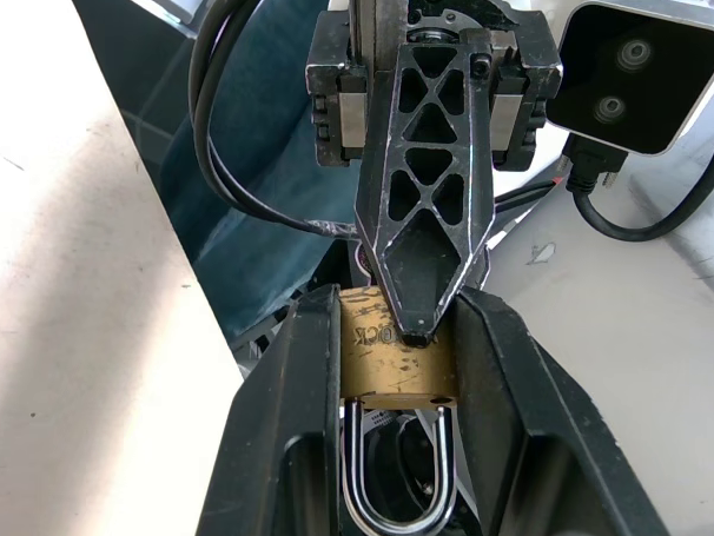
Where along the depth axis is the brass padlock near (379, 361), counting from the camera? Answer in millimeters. Approximately 86 mm
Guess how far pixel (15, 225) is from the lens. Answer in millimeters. Approximately 188 mm
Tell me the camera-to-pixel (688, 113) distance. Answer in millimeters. Approximately 139 mm
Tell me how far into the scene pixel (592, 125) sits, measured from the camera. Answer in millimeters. Approximately 152 mm
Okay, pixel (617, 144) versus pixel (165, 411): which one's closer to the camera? Pixel (617, 144)
